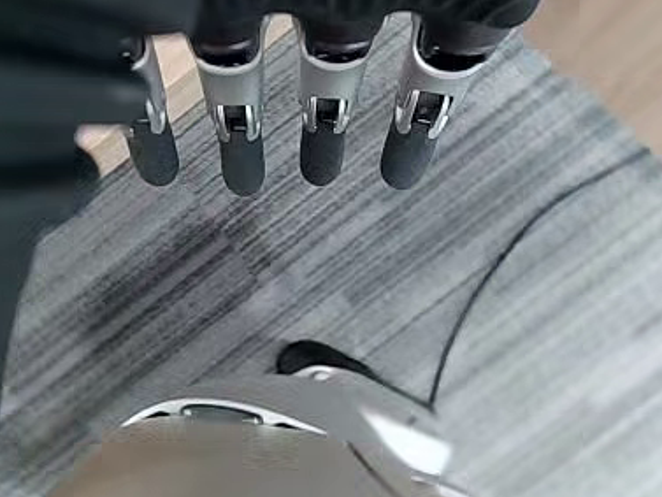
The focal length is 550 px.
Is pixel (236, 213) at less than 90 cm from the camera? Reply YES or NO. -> YES
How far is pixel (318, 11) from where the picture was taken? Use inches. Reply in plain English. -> The distance between the lens and pixel (318, 11) is 3.4 in.
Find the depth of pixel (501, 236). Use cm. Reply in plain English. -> The distance from the camera to pixel (501, 236) is 65.4 cm.
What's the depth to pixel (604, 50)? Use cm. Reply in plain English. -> Relative to the camera, pixel (604, 50) sits at a depth of 59.9 cm.
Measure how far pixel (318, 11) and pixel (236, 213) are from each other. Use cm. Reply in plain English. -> Measured point to point, pixel (318, 11) and pixel (236, 213) are 54.8 cm apart.
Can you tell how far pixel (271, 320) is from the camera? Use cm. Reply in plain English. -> Pixel (271, 320) appears at a camera distance of 61.4 cm.
